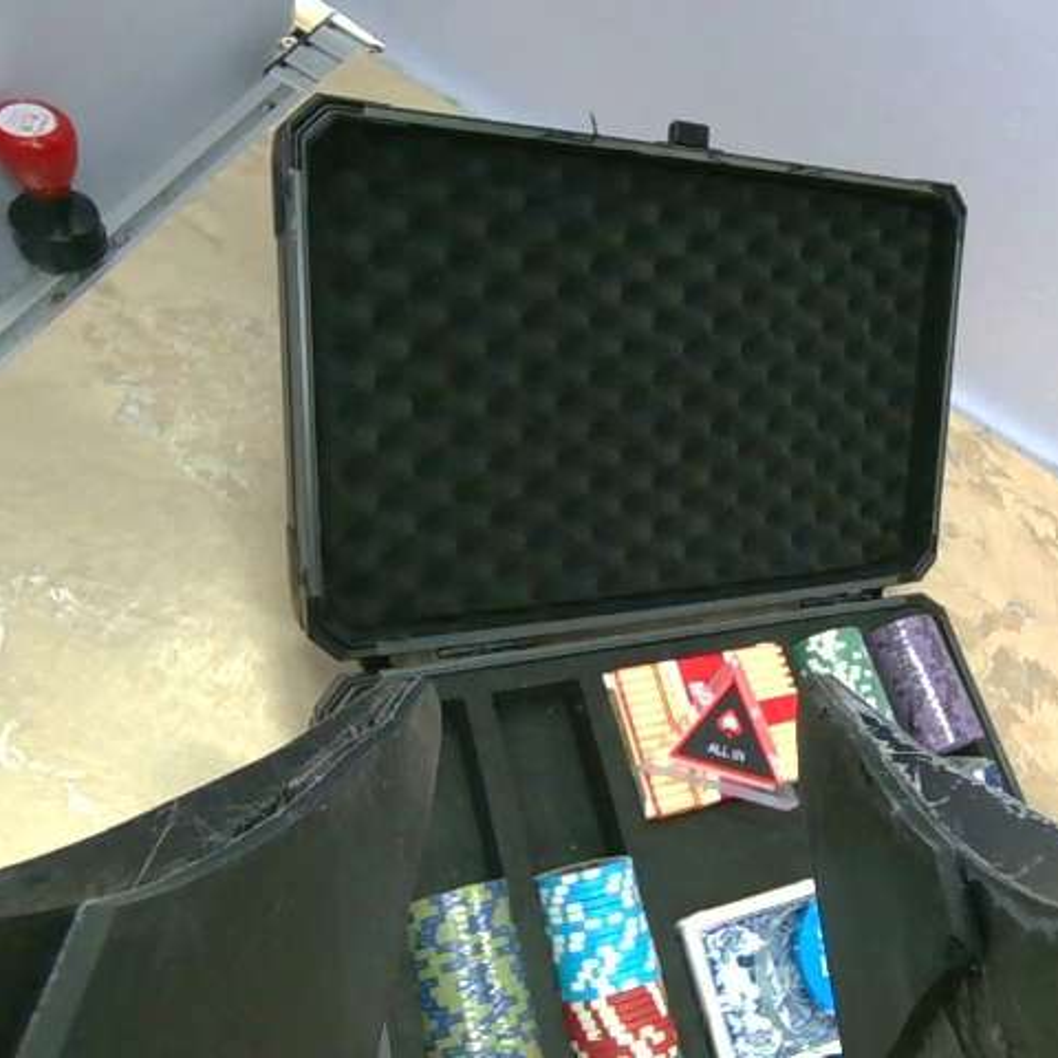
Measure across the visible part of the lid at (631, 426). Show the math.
Real size ≈ 21.2 cm
Edges: (618, 139), (640, 621)
Size in the image = sqrt((640 - 618)^2 + (621 - 139)^2) = 483 px
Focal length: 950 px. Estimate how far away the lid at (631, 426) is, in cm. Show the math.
Distance from the camera = focal length * real size / size in the image = 950 * 21.2 / 483 = 41.7 cm
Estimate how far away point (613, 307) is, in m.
0.426
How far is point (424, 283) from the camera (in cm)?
38.1
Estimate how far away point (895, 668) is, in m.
0.484
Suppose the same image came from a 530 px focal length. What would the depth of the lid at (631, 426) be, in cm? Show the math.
Distance from the camera = focal length * real size / size in the image = 530 * 21.2 / 483 = 23.3 cm
